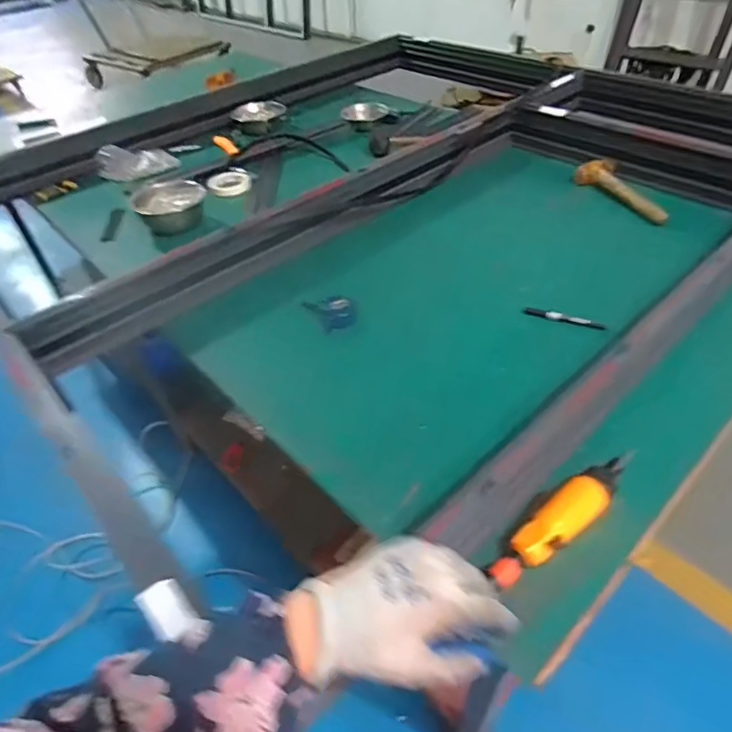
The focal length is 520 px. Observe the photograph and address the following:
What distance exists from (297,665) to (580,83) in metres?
1.799

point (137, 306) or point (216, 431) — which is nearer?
point (137, 306)

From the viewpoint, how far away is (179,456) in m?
1.785

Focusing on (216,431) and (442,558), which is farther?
(216,431)

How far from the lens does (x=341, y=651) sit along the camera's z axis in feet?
1.113

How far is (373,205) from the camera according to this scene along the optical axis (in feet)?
4.051

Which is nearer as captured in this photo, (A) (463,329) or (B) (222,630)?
(B) (222,630)

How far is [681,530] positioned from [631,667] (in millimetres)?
1066

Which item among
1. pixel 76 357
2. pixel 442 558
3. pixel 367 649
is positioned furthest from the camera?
pixel 76 357

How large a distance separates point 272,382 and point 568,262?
667 mm

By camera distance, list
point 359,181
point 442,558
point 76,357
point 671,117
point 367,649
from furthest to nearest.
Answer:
1. point 671,117
2. point 359,181
3. point 76,357
4. point 442,558
5. point 367,649

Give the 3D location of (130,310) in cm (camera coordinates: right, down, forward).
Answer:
(-44.0, -10.3, 96.2)

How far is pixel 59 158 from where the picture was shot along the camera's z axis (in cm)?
163.9

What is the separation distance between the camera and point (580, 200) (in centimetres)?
126.7

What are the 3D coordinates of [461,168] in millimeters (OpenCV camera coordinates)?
(258, -534, 1395)

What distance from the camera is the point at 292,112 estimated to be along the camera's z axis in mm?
1788

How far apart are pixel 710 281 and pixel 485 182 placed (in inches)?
26.81

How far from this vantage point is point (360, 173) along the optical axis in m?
1.201

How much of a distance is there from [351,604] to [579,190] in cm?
124.4

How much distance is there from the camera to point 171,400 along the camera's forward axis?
1729 millimetres

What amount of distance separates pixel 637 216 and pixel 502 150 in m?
0.437

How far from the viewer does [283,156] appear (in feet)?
5.052

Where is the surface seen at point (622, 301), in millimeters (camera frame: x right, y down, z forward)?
(478, -120, 963)
